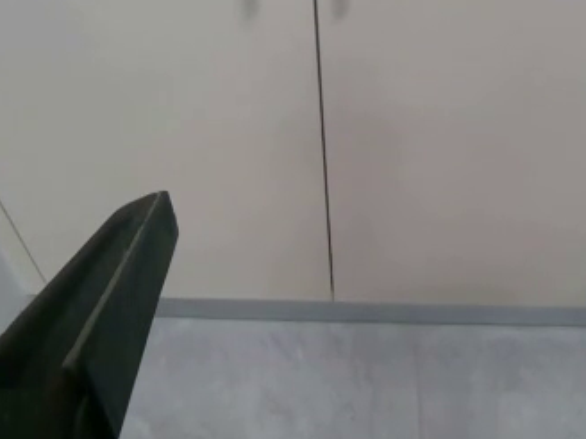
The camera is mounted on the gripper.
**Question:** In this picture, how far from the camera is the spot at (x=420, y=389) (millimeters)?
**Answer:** 833

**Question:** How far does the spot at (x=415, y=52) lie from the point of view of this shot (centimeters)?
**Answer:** 54.1

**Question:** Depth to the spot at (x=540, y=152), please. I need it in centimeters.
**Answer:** 60.0

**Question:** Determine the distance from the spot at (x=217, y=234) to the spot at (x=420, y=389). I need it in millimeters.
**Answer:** 373

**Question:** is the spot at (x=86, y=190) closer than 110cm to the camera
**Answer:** Yes

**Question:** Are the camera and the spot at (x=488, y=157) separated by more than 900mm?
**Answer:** No

